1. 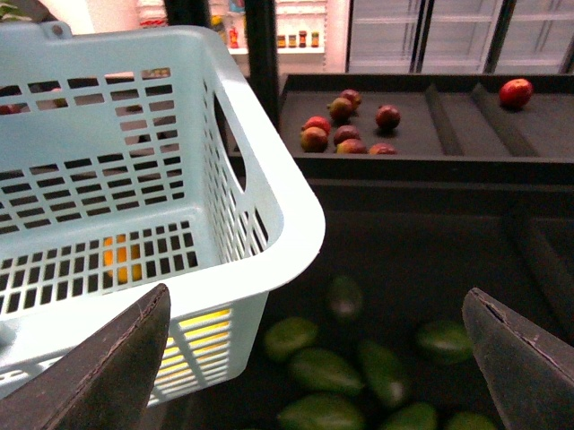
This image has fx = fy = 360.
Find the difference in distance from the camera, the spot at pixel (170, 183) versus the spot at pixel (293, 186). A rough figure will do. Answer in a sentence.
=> The additional distance from the camera to the spot at pixel (170, 183), beyond the spot at pixel (293, 186), is 9 in.
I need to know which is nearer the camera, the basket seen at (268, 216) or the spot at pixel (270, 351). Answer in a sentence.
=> From the camera's viewpoint, the closer of the basket seen at (268, 216) and the spot at pixel (270, 351) is the basket seen at (268, 216).
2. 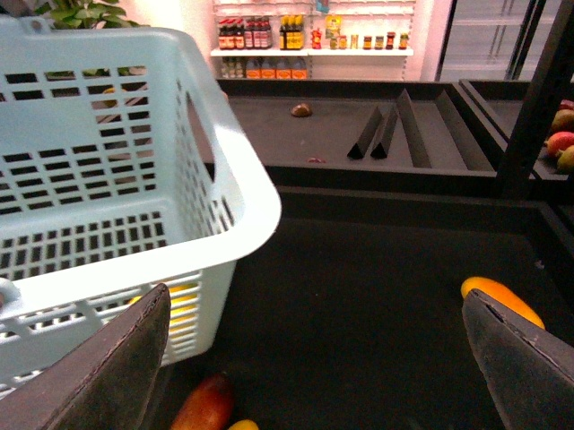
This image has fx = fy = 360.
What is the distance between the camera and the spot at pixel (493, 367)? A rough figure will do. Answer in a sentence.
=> Judging by eye, the spot at pixel (493, 367) is 3 in from the camera.
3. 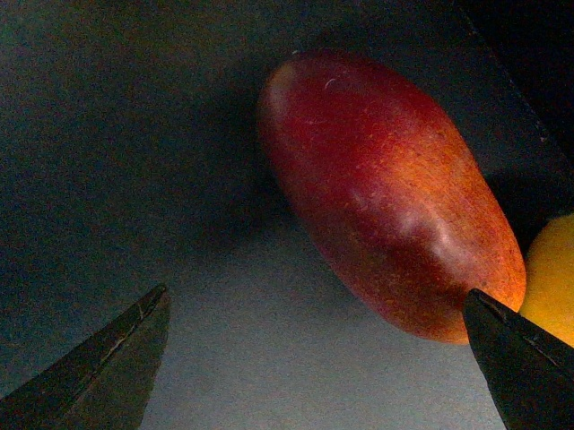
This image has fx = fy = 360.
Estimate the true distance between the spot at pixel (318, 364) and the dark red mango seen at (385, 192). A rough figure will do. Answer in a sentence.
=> Taking depth into account, the spot at pixel (318, 364) and the dark red mango seen at (385, 192) are 4 in apart.
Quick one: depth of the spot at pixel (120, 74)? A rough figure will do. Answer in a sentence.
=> The camera is separated from the spot at pixel (120, 74) by 7 in.
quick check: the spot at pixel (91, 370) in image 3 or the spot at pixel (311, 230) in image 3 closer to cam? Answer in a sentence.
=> For the spot at pixel (91, 370) in image 3 versus the spot at pixel (311, 230) in image 3, closer to the camera is the spot at pixel (91, 370) in image 3.
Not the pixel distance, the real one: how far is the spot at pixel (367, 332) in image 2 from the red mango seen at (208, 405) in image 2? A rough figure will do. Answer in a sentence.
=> Measured in 3D, the distance from the spot at pixel (367, 332) in image 2 to the red mango seen at (208, 405) in image 2 is 10 in.
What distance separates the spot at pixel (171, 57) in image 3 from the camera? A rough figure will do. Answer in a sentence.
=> In camera coordinates, the spot at pixel (171, 57) in image 3 has a depth of 7 in.
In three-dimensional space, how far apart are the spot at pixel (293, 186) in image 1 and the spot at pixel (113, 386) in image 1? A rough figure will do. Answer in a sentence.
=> A straight line from the spot at pixel (293, 186) in image 1 to the spot at pixel (113, 386) in image 1 would be 5 in long.
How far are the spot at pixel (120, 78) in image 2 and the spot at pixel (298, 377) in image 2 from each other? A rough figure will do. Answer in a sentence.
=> Between the spot at pixel (120, 78) in image 2 and the spot at pixel (298, 377) in image 2, the distance is 17 in.
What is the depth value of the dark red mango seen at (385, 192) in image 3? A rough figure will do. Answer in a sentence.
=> Relative to the camera, the dark red mango seen at (385, 192) in image 3 sits at a depth of 4 in.
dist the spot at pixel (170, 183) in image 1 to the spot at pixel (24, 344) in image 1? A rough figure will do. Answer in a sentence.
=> The spot at pixel (170, 183) in image 1 and the spot at pixel (24, 344) in image 1 sit about 12 in from each other.
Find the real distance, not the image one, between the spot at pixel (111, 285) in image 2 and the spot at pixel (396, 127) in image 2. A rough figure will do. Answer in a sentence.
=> The distance of the spot at pixel (111, 285) in image 2 from the spot at pixel (396, 127) in image 2 is about 45 in.
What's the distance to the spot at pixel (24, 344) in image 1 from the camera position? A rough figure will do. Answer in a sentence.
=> From the lens, the spot at pixel (24, 344) in image 1 is about 4 in away.
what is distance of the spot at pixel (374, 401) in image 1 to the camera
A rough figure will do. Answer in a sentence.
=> The spot at pixel (374, 401) in image 1 sits 17 in from the camera.
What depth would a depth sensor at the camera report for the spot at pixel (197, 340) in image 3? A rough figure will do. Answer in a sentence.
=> The distance between the lens and the spot at pixel (197, 340) in image 3 is 6 in.
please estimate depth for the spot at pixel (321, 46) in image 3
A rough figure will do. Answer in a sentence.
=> Looking through the camera, the spot at pixel (321, 46) in image 3 is about 7 in away.
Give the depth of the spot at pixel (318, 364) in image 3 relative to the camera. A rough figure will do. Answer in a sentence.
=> The depth at the spot at pixel (318, 364) in image 3 is 6 in.
